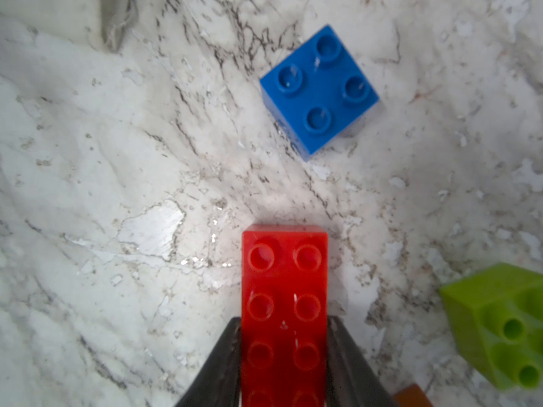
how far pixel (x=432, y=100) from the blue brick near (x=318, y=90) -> Around 0.056 metres.
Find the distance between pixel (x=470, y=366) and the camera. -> Around 0.099 metres.
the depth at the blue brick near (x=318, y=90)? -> Around 0.081 metres.
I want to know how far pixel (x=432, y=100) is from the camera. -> Around 0.097 metres.
